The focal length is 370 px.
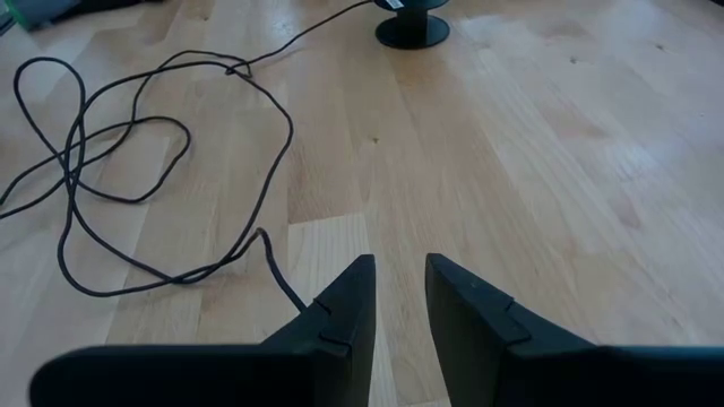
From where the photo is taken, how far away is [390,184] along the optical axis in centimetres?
21.9

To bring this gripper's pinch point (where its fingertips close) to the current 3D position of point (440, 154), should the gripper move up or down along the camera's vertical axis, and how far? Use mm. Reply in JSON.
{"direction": "up", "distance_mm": 50}

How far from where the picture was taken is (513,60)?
0.295 metres

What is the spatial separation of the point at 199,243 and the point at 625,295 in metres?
0.213

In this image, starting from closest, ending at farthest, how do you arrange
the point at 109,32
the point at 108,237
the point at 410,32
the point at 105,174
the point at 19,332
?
the point at 19,332
the point at 108,237
the point at 105,174
the point at 410,32
the point at 109,32

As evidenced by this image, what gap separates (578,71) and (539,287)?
0.195m

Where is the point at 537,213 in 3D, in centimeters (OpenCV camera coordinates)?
(9.3, 0.5, 19.8)

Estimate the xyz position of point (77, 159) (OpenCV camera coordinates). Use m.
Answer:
(-0.205, -0.032, 0.258)

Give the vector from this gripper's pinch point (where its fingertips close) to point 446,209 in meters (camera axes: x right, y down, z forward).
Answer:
(0.034, -0.016, 0.094)

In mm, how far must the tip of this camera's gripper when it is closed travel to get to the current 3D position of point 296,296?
85

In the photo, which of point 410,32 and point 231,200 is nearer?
point 231,200

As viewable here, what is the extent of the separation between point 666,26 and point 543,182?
0.230 metres

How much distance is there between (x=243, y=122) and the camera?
0.886ft

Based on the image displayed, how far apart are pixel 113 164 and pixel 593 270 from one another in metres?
0.299

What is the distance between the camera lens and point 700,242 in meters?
0.178

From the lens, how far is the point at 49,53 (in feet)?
1.228

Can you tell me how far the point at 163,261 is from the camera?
196 millimetres

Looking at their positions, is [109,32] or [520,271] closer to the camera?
[520,271]

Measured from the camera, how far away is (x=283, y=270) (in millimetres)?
187

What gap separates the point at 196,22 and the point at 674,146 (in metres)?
0.443

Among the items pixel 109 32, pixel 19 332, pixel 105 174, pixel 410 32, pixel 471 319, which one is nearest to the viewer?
pixel 471 319

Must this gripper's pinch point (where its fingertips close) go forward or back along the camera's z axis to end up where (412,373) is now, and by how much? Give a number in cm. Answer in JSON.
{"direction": "forward", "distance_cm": 4.2}

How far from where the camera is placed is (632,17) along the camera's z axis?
32.4 cm

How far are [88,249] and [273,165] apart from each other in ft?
0.374

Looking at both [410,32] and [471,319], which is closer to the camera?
[471,319]

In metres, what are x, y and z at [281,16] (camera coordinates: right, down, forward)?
(-0.089, -0.199, 0.385)

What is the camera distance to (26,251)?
208 millimetres
